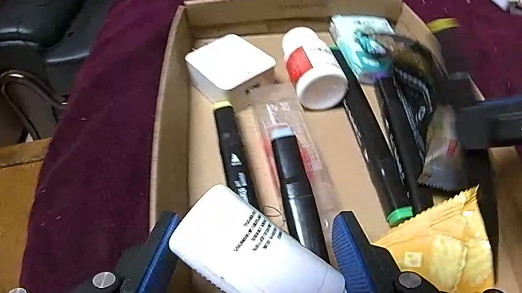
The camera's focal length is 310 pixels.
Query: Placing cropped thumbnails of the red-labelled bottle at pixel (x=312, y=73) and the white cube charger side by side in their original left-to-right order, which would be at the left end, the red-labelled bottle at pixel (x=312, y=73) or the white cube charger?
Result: The white cube charger.
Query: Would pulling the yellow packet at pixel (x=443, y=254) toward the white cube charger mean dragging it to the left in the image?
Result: Yes.
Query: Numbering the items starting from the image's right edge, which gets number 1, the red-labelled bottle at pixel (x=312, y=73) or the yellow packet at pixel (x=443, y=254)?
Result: The yellow packet.
